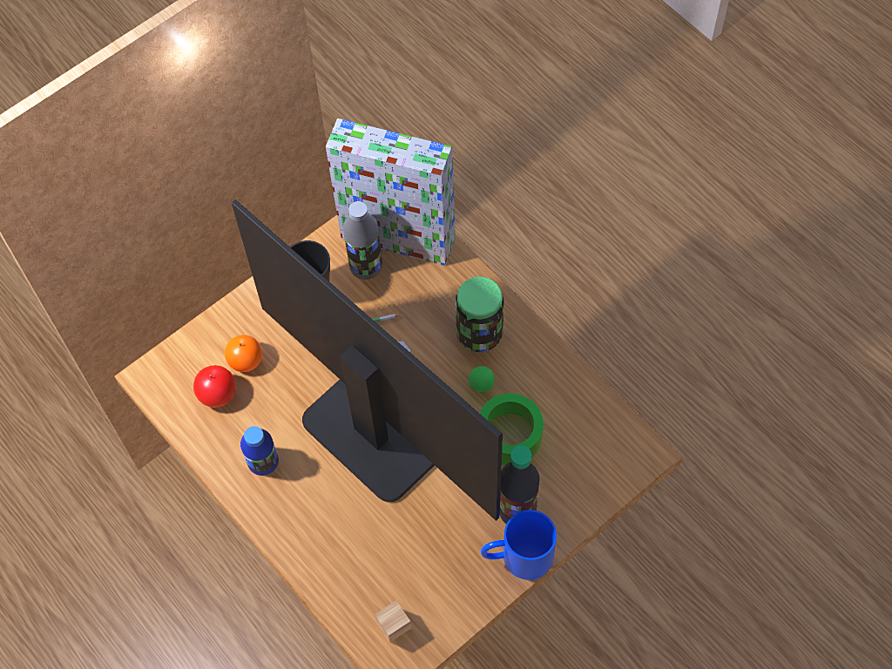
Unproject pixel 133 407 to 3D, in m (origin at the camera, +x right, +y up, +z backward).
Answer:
(-0.661, -0.154, -3.017)

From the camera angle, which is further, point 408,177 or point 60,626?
point 60,626

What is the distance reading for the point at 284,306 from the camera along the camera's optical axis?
2.235 meters

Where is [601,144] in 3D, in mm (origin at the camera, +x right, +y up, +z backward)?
(394, 483, -3615)

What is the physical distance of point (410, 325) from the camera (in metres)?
2.423

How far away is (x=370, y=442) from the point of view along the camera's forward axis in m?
2.311

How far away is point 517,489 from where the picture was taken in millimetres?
2120

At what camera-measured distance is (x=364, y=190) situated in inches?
91.82

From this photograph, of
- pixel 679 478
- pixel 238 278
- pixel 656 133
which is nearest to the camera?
pixel 238 278

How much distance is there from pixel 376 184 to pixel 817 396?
1.432 m

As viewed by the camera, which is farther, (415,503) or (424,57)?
(424,57)

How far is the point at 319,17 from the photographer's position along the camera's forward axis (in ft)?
12.529

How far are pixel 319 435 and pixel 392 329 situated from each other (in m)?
0.229

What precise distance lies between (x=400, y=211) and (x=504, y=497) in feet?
1.700

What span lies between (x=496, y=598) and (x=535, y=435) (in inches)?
10.43

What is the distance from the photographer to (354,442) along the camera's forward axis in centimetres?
231.7

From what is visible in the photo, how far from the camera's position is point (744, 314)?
338.5 centimetres

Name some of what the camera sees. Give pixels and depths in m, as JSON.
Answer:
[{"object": "bottle", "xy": [362, 242], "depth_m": 2.355}]
